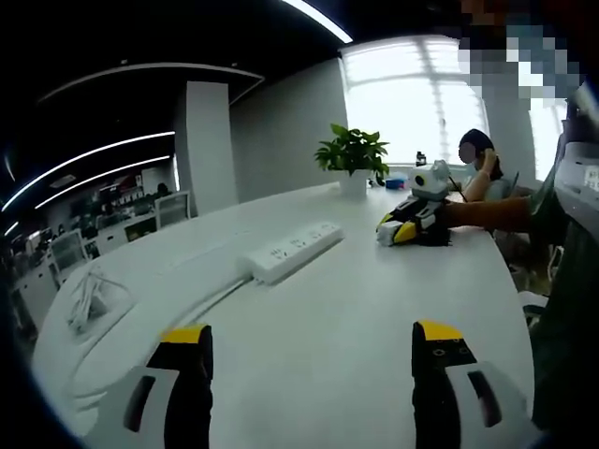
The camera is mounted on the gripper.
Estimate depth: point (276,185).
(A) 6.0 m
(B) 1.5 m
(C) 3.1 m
C
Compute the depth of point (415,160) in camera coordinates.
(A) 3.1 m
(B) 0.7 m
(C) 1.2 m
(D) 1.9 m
D
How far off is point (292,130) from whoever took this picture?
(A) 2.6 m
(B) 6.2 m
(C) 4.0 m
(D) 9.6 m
A
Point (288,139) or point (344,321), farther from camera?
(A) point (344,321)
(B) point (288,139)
B
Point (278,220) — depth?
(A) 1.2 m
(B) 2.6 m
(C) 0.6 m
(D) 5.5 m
C
